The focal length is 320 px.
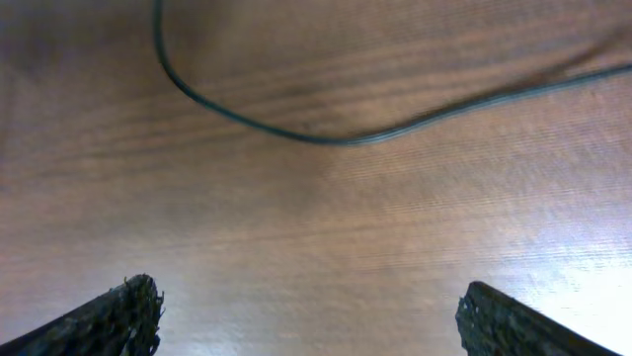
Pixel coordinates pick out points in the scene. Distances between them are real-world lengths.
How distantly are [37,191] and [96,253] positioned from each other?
0.249 ft

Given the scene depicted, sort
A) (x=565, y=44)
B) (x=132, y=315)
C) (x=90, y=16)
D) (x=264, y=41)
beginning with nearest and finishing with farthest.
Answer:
(x=132, y=315)
(x=565, y=44)
(x=264, y=41)
(x=90, y=16)

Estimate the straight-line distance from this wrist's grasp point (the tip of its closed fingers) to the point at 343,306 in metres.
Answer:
0.11

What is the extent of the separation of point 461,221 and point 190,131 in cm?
18.0

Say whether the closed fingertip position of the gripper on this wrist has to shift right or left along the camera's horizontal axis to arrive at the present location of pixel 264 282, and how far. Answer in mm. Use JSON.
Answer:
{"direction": "left", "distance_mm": 32}

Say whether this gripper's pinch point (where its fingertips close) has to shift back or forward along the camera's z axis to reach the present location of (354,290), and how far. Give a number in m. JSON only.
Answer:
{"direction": "forward", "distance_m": 0.098}

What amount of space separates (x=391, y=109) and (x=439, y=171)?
44mm

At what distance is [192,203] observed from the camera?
0.720 feet

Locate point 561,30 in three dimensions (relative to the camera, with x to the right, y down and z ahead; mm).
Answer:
(127, -75, 162)

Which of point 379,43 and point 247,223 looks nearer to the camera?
point 379,43

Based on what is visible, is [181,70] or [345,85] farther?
[181,70]

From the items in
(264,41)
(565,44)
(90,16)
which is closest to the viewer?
(565,44)

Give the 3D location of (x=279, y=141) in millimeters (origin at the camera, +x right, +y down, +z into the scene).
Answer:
(-21, -22, 202)

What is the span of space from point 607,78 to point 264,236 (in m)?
0.20

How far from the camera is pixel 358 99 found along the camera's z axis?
7.43 inches

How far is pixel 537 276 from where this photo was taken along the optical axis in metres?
0.17

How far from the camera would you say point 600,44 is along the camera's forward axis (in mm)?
158

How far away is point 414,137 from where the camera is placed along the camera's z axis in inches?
7.14

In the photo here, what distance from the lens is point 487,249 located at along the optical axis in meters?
0.17

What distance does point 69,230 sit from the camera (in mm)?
249

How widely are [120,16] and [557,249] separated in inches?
12.43

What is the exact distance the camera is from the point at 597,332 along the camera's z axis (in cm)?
16.2

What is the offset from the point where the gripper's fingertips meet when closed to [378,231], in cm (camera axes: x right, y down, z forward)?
(3.9, -0.3, 9.3)

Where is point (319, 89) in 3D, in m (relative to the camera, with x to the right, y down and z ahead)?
(0.004, -0.053, 0.195)

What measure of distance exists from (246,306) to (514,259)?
0.16m

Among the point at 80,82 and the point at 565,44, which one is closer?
the point at 565,44

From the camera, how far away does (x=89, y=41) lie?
23.9 centimetres
